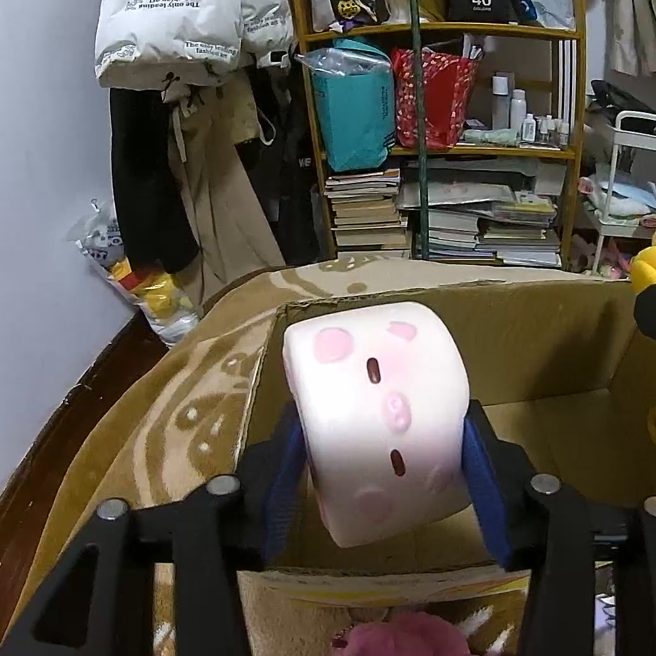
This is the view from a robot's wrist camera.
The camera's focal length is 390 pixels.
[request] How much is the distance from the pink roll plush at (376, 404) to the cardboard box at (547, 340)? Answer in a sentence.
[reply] The pink roll plush and the cardboard box are 17.6 cm apart.
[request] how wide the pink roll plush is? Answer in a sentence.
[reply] To grasp the pink roll plush, the gripper must open about 4.7 cm.
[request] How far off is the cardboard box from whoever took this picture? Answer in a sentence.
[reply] The cardboard box is at a depth of 23.8 cm.
